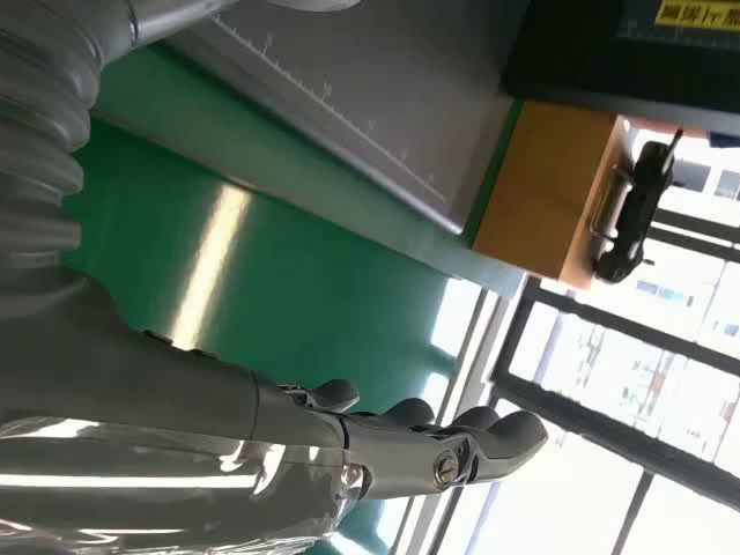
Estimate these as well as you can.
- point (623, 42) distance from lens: 17 inches
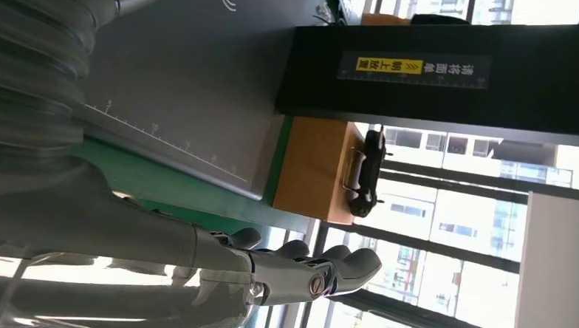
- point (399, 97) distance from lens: 17 inches
